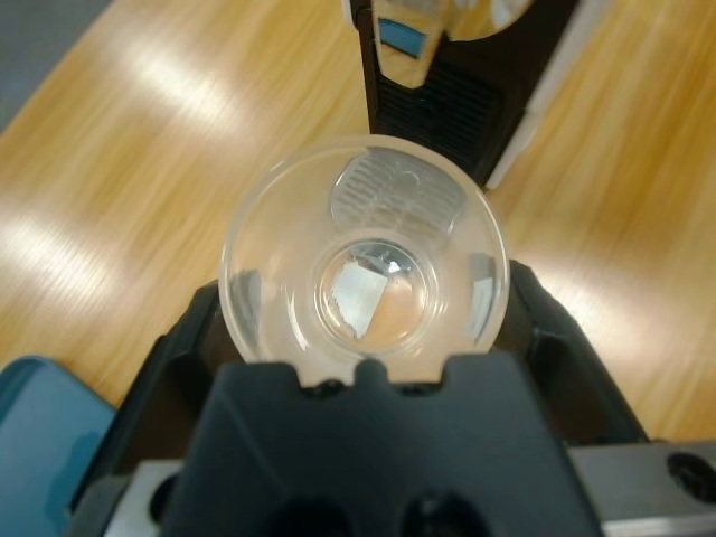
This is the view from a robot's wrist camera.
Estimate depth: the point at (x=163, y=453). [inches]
2.9 in
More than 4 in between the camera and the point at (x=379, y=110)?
yes
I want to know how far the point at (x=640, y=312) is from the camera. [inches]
9.3 in
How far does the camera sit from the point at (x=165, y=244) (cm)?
27.5 cm
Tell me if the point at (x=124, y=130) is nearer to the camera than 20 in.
yes
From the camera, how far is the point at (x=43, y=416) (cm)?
25.3 cm
